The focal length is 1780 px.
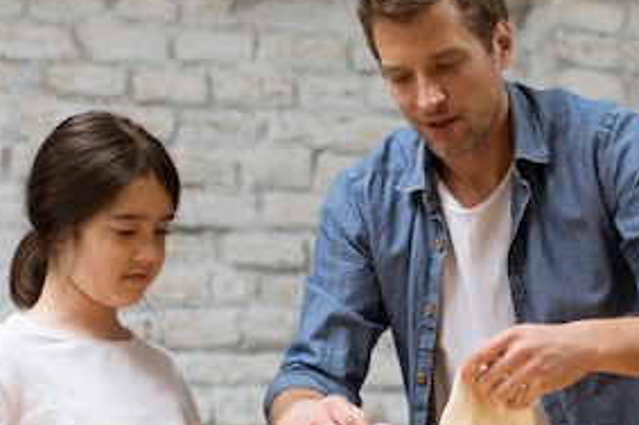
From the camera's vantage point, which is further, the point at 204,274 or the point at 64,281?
the point at 204,274

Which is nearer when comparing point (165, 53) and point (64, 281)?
point (64, 281)

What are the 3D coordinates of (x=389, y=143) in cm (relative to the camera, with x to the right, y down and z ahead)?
(10, -10, 251)

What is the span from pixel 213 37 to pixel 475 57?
90.0 inches

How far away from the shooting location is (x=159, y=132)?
4403 millimetres

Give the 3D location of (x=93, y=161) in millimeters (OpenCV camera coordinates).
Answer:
(-288, -65, 2293)

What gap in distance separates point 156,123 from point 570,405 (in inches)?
90.6

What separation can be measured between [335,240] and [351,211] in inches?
1.9

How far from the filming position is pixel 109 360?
2.27 m

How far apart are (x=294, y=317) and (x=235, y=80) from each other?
62 centimetres

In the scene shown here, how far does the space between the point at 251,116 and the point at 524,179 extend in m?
2.15

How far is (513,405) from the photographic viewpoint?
198 centimetres

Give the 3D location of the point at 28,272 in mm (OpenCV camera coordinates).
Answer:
(-388, 80, 2403)

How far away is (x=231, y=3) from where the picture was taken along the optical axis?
14.9ft

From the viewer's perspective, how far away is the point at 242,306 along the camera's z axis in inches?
171

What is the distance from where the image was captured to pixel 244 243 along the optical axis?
4.38 metres

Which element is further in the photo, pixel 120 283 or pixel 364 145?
pixel 364 145

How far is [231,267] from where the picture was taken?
4.37 meters

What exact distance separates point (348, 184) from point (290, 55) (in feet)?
6.74

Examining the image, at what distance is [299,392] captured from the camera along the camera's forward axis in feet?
7.43

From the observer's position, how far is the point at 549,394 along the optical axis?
2.27 meters
